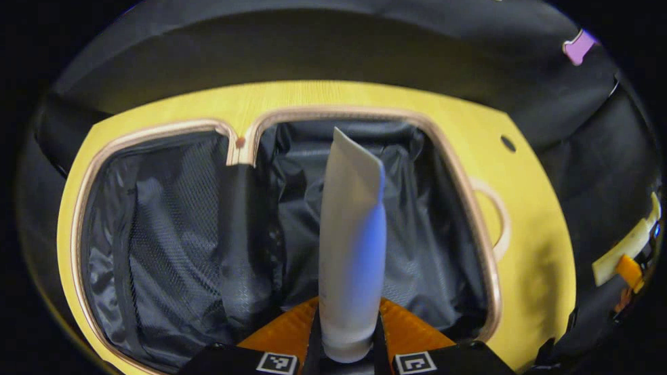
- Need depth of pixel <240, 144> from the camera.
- 18.9 centimetres
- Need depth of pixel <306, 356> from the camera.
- 6.5 centimetres
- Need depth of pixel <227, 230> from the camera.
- 15.4 centimetres
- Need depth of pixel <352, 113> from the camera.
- 23.7 centimetres
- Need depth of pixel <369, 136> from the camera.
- 25.8 centimetres
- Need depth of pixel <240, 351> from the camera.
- 5.8 centimetres
